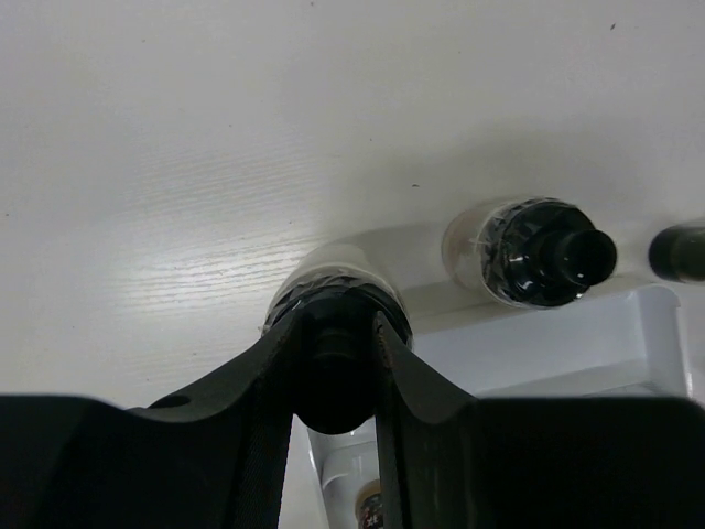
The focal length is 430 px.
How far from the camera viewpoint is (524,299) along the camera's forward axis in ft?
0.721

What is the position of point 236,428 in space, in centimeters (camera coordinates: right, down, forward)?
(-1.8, 2.4, 6.6)

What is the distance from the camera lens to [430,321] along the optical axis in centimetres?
32.7

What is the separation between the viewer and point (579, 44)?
0.315 metres

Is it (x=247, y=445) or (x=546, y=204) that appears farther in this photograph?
(x=546, y=204)

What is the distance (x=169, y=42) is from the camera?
31.2 cm

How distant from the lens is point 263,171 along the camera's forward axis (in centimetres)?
31.9

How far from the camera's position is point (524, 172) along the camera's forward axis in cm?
32.1

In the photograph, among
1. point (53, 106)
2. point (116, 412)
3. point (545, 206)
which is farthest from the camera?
point (53, 106)

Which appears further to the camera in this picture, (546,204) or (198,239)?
(198,239)

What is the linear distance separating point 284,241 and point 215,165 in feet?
0.248

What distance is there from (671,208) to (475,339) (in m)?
0.179

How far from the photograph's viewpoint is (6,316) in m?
0.324

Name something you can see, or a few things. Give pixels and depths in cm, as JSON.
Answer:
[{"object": "pale bottle", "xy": [331, 270], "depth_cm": 18.0}]

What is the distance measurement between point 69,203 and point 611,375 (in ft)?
1.417

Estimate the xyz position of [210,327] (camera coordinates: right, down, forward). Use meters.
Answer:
(-0.107, 0.045, 0.327)

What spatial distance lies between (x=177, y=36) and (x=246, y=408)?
32.5cm

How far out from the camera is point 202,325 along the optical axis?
1.073ft
